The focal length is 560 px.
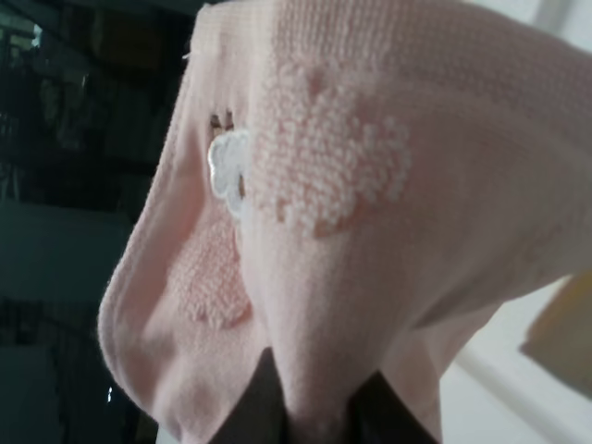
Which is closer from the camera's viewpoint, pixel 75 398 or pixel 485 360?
pixel 485 360

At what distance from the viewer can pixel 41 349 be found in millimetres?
2503

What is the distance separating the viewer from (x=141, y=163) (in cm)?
267.8

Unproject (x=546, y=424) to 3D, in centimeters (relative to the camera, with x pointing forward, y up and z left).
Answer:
(25.8, -9.1, -11.2)

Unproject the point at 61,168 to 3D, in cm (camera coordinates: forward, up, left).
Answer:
(257.6, 24.9, 107.3)

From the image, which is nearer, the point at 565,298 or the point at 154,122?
the point at 565,298

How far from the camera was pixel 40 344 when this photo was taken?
2500 millimetres

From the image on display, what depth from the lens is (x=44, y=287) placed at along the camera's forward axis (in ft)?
8.21

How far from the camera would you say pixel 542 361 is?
263mm

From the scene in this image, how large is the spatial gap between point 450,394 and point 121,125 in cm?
249.7

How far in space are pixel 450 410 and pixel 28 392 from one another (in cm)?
259.0

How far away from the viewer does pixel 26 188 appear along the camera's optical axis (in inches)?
100.47

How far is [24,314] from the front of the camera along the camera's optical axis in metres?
2.46

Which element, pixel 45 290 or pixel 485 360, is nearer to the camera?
pixel 485 360

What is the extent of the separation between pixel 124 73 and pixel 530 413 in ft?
8.25

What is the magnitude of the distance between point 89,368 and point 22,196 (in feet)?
2.74

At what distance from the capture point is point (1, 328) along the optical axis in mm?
2421

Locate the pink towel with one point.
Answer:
(325,213)
